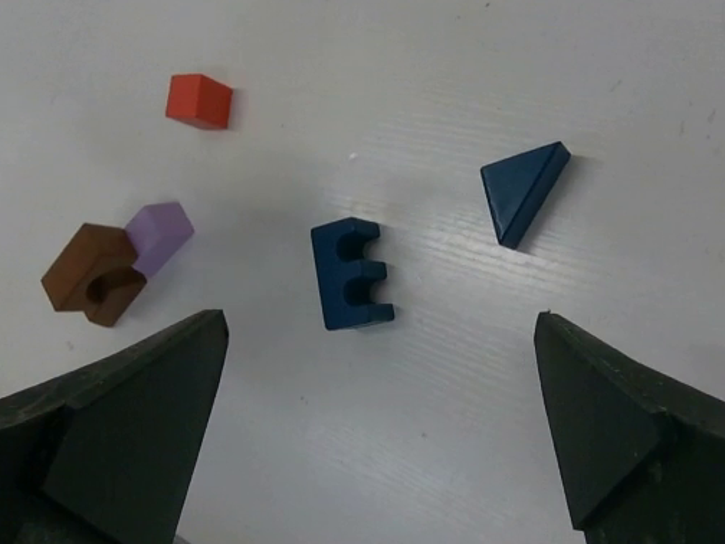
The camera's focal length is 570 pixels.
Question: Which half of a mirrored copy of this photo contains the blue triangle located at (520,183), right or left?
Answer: Left

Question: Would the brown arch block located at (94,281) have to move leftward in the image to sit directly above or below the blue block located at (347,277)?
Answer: No

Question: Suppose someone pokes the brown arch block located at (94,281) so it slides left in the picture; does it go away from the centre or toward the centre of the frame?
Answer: Away from the centre

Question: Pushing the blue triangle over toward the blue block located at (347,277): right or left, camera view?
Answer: Left

